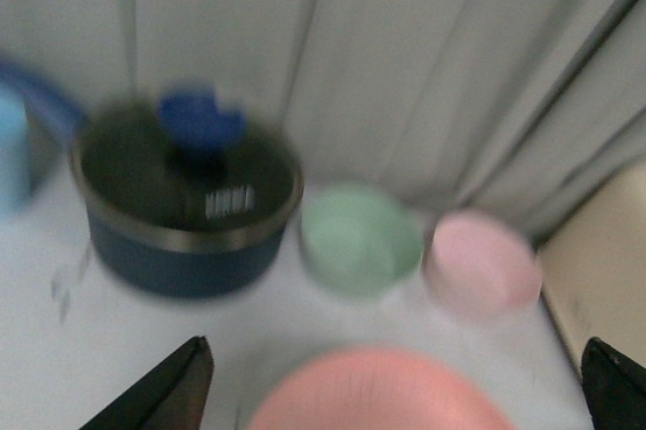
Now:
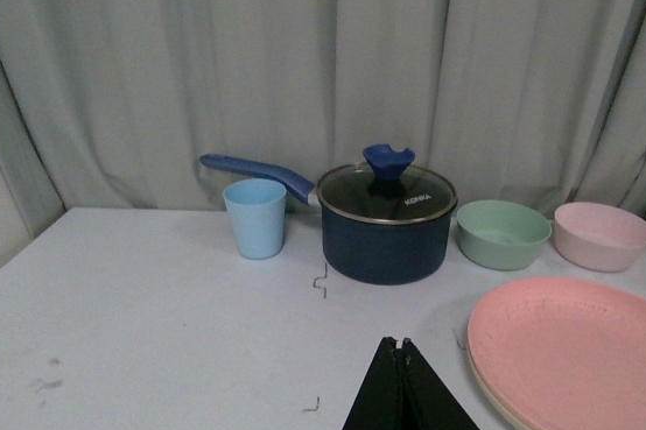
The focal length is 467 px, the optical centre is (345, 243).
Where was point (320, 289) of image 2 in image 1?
[59, 300]
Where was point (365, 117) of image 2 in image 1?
[189, 26]
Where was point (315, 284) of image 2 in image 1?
[55, 289]
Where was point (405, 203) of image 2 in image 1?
[205, 204]
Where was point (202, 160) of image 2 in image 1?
out of view
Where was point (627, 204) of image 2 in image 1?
[526, 226]
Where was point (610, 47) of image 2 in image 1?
[581, 30]
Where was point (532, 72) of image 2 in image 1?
[462, 32]
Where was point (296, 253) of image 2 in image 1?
[49, 216]
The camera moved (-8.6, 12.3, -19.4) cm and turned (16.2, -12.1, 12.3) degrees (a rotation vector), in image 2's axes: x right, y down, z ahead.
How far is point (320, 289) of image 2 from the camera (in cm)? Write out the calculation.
Same point in image 1: (59, 300)
Lens distortion: small
Corrected for the turn = (59, 300) rotated by (-16.2, 12.1, -12.3) degrees = (193, 480)
Shift in y = 480 - 289 = 191 px
Pixels from centre = 480 - 243 = 237 px
Depth = (focal length * move down - pixels from centre * move ahead) / shift = (467 * 12.3 - 237 * (-19.4)) / 191 = (5744.1 - (-4597.8)) / 191 = 10341.9 / 191 = 54.1 cm
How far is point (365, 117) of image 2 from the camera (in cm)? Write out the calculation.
Same point in image 1: (189, 26)
Lens distortion: small
Corrected for the turn = (189, 26) rotated by (-16.2, 12.1, -12.3) degrees = (276, 200)
Shift in x = 276 - 365 = -89 px
Pixels from centre = 276 - 345 = -69 px
Depth = (focal length * move right - pixels from centre * move ahead) / shift = (467 * (-8.6) - (-69) * (-19.4)) / (-89) = (-4016.2 - 1338.6) / (-89) = -5354.8 / (-89) = 60.2 cm
